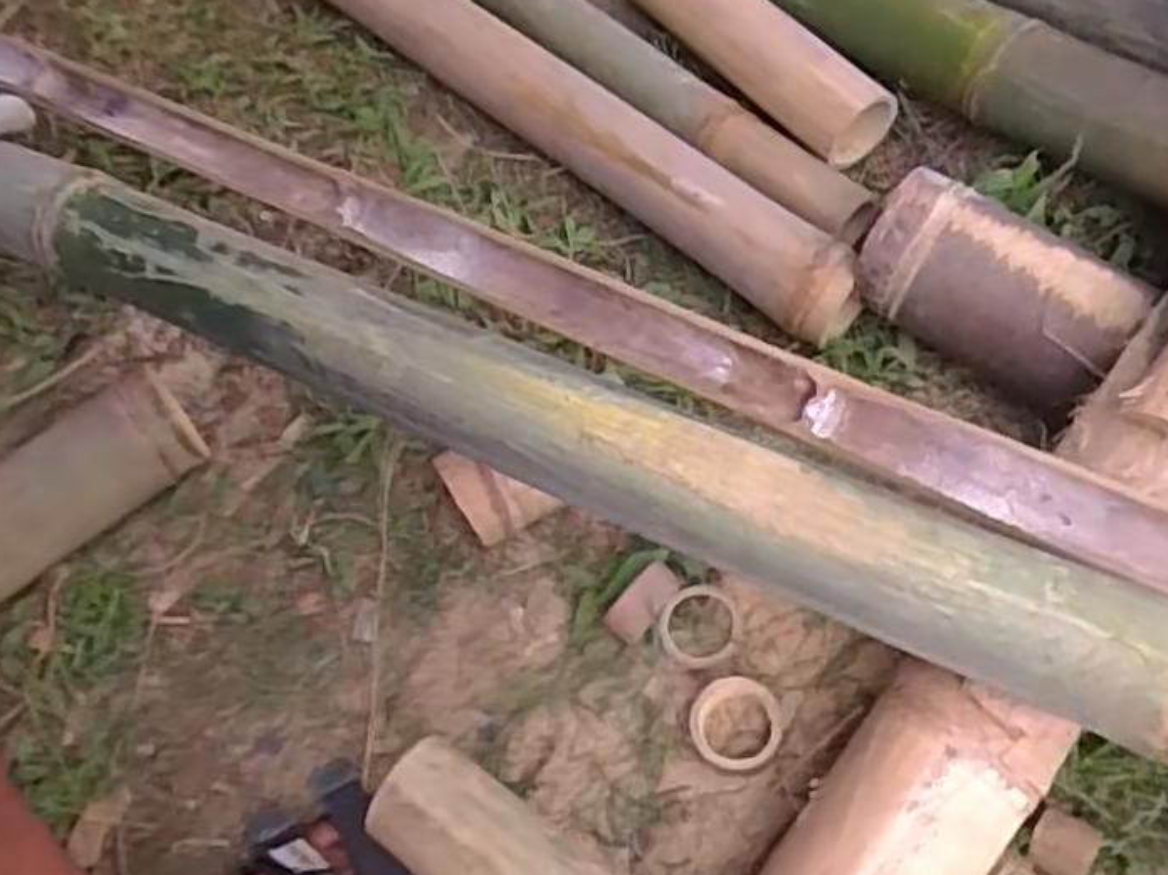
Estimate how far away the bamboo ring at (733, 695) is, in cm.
64.9
